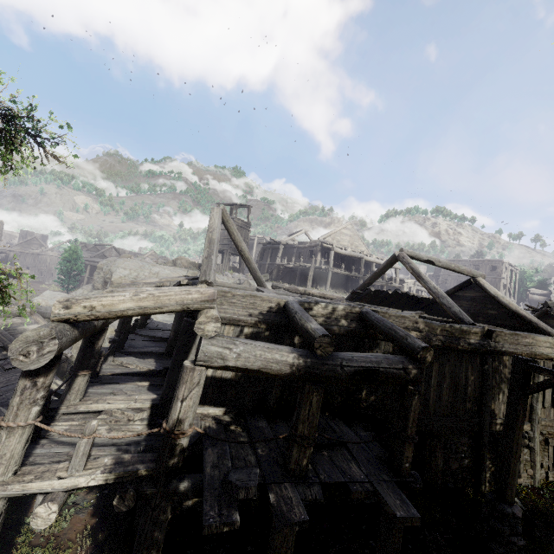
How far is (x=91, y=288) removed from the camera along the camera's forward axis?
107 ft

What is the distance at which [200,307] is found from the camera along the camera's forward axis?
4934mm

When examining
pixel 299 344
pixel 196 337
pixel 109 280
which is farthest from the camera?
pixel 109 280

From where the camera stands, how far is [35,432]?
5.11m

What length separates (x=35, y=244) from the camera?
5966cm

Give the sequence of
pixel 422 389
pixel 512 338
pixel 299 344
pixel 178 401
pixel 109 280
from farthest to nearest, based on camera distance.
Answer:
pixel 109 280 → pixel 512 338 → pixel 422 389 → pixel 299 344 → pixel 178 401

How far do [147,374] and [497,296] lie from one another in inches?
616

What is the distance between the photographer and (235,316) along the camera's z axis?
22.7 feet

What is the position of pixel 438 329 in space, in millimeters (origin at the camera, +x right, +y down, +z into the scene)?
(5100, 1654, 8750)

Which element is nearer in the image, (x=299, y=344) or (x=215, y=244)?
(x=299, y=344)

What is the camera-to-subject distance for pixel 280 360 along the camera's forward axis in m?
4.99

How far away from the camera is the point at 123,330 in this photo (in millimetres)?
10375

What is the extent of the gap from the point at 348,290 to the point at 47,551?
30.1 meters

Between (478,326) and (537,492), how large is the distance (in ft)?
18.7

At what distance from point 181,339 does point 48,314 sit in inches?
530

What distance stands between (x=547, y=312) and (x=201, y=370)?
22.1 meters

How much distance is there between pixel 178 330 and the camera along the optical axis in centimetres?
1072

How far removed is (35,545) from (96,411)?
2814 mm

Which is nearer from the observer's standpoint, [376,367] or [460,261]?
[376,367]

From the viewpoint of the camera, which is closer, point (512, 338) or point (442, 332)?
point (442, 332)

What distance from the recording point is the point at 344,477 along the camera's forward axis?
527 cm

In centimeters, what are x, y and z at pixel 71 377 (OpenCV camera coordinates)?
(-470, 231, 634)

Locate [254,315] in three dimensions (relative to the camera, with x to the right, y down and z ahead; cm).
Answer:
(-57, 99, 710)
